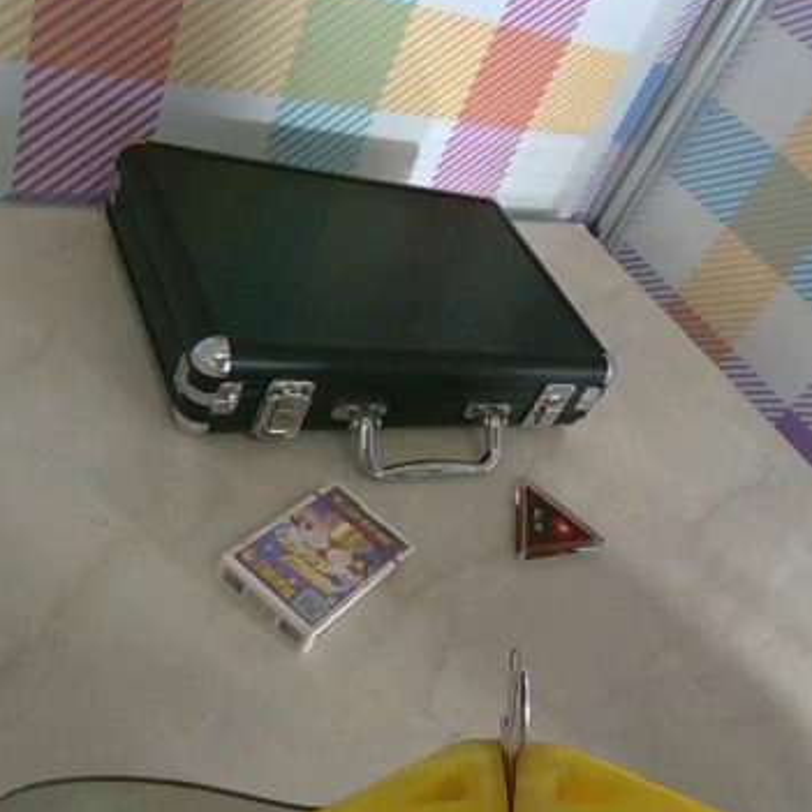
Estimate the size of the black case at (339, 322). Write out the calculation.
True size ≈ 31.5 cm
Edge pixels: (130, 286), (614, 370)
Size in pixels = √((614 − 130)² + (370 − 286)²) = 491 px
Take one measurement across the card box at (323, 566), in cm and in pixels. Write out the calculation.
True size ≈ 6.1 cm
Edge pixels: (278, 517), (356, 602)
Size in pixels = √((356 − 278)² + (602 − 517)²) = 115 px
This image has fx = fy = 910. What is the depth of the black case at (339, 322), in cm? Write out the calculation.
Distance = focal length × true size ÷ size in pixels = 910 × 31.5 ÷ 491 = 58.4 cm
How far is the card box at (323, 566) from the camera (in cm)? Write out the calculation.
Distance = focal length × true size ÷ size in pixels = 910 × 6.1 ÷ 115 = 48.3 cm
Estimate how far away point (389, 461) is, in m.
0.559
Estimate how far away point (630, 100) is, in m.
0.914
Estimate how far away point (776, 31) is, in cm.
85.9
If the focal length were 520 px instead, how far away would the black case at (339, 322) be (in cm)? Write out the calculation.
Distance = focal length × true size ÷ size in pixels = 520 × 31.5 ÷ 491 = 33.4 cm
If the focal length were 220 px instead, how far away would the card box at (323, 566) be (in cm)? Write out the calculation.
Distance = focal length × true size ÷ size in pixels = 220 × 6.1 ÷ 115 = 11.7 cm
